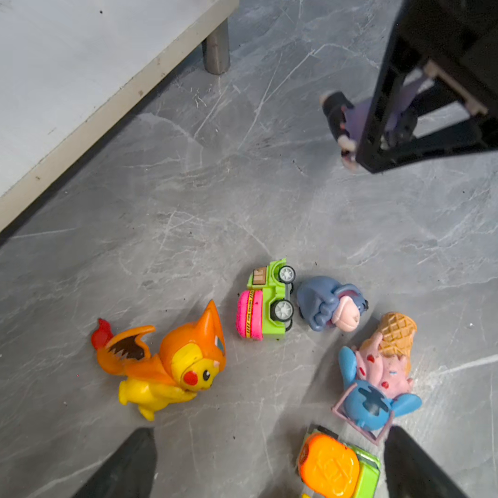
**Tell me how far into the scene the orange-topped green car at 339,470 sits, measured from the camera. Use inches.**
6.4 in

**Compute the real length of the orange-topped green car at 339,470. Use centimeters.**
4.4 cm

